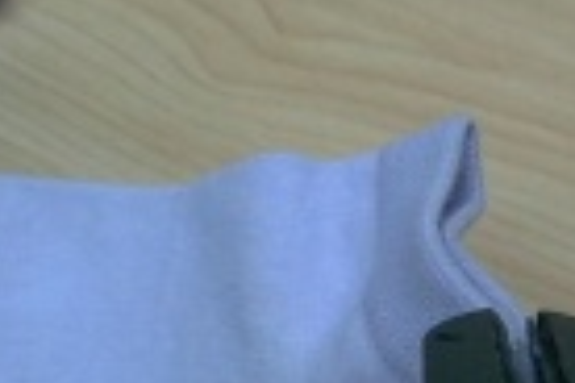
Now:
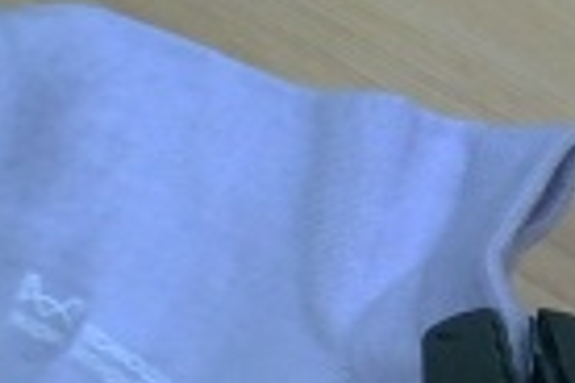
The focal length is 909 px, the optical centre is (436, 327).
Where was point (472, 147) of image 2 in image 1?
moved
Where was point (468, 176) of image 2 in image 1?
moved
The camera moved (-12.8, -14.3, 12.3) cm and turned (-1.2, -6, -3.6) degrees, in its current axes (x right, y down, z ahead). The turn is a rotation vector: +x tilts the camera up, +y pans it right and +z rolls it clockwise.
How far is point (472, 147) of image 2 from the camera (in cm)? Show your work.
In image 1: it moved, so can't triangulate
Depth ≈ 14.4 cm
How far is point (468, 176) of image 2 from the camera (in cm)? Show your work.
In image 1: it moved, so can't triangulate
Depth ≈ 14.1 cm
